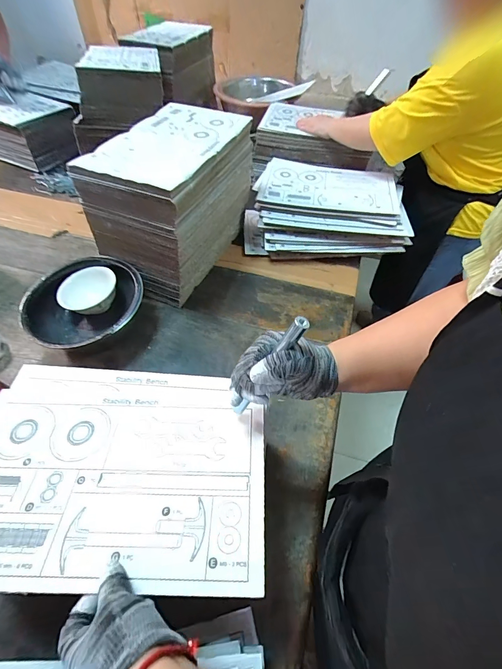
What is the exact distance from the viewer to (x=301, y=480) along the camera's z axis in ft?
1.871

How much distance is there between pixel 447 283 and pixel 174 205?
0.934m

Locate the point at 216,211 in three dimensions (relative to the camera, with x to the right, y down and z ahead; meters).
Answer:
(-0.081, -0.287, 0.771)

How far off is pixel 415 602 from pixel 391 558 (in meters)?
0.022

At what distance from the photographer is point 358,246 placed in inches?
35.08

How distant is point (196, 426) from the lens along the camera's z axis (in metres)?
0.439

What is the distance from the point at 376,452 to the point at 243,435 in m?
1.041

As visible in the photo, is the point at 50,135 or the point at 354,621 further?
the point at 50,135

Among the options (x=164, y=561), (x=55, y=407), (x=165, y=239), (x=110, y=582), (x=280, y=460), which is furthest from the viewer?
(x=165, y=239)

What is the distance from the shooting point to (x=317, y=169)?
1.029 m

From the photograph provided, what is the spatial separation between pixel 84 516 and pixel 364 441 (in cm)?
115.4

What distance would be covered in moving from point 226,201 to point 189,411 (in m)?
0.547

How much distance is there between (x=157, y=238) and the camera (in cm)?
66.6

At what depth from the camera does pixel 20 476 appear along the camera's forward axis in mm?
390

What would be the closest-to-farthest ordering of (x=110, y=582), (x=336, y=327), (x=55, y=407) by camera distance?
(x=110, y=582)
(x=55, y=407)
(x=336, y=327)

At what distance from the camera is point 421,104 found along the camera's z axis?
2.530 feet

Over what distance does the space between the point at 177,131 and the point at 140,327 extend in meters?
0.455

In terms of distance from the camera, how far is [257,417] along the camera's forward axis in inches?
17.45

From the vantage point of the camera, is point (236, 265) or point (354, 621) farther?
point (236, 265)

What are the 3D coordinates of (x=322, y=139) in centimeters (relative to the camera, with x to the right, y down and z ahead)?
(23.1, -62.7, 106.3)

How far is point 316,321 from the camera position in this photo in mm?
795

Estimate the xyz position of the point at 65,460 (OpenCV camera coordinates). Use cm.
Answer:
(-22.7, 15.4, 40.4)

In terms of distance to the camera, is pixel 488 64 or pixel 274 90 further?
pixel 274 90
